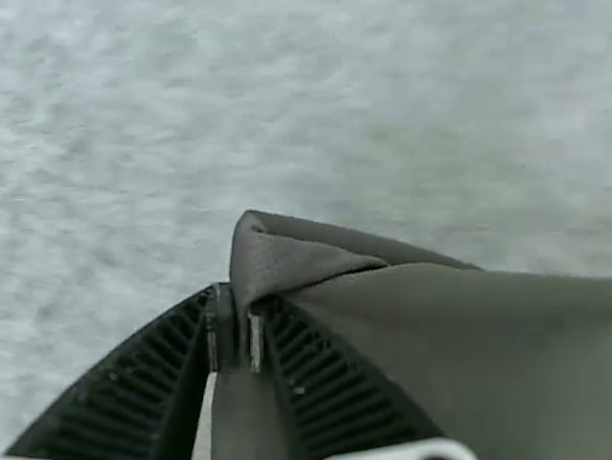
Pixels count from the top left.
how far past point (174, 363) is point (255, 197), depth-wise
4.7 inches
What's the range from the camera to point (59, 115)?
7.8 inches
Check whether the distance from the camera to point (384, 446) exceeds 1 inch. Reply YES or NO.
YES
